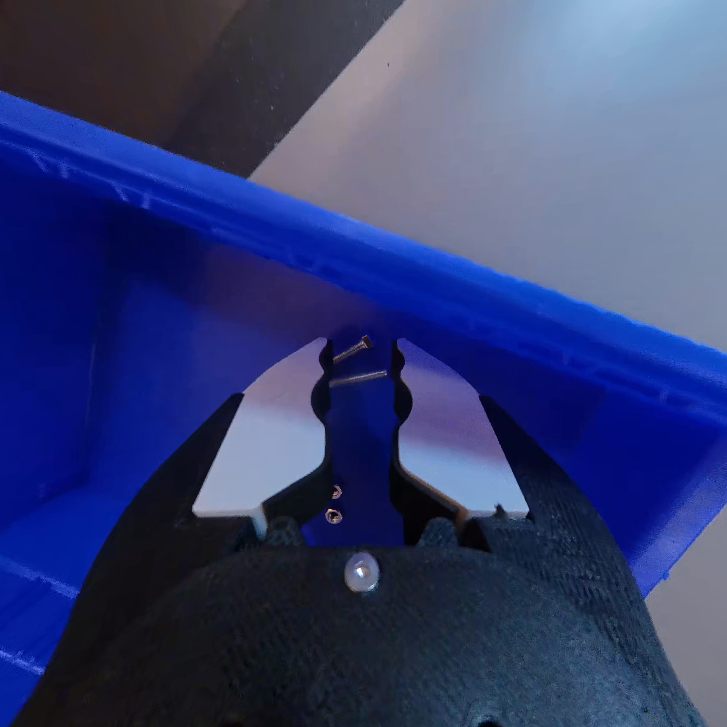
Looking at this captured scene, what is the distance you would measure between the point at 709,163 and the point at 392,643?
0.626 feet

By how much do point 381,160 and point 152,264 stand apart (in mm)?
127

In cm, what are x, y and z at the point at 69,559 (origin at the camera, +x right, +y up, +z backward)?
(-16.0, -10.7, -16.6)

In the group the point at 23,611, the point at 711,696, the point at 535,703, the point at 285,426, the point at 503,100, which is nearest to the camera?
the point at 535,703

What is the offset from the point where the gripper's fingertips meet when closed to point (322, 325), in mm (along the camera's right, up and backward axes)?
(-20, 11, -11)

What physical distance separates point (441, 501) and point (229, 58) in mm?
193

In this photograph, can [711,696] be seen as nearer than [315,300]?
No

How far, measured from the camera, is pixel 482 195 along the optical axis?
13.3cm

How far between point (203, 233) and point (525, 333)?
15.5cm

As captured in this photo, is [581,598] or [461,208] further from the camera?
[461,208]

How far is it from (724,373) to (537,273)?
9.1 cm

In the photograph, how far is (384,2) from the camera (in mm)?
122

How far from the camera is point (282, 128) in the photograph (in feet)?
0.452

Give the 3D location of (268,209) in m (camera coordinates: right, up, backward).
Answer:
(-0.020, 0.032, -0.063)

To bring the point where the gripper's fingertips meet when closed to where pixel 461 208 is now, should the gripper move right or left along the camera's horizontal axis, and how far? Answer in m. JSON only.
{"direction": "right", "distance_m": 0.044}

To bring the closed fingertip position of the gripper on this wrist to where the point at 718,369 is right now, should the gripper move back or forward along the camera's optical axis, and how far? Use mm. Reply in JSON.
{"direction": "back", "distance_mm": 87}

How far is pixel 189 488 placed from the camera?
67mm

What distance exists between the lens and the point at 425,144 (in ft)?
0.431

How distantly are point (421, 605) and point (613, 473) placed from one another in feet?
0.411

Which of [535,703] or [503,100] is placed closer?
[535,703]

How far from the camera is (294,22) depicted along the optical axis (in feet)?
0.419

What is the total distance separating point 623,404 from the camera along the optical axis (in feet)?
0.439

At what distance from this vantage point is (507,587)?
0.158 ft

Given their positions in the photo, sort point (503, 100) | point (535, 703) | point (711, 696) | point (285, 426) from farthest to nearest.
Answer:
1. point (711, 696)
2. point (503, 100)
3. point (285, 426)
4. point (535, 703)

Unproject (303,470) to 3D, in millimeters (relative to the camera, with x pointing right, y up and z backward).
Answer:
(-14, -25, -71)

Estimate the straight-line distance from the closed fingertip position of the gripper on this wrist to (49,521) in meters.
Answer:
0.212

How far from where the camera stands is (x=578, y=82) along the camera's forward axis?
119mm
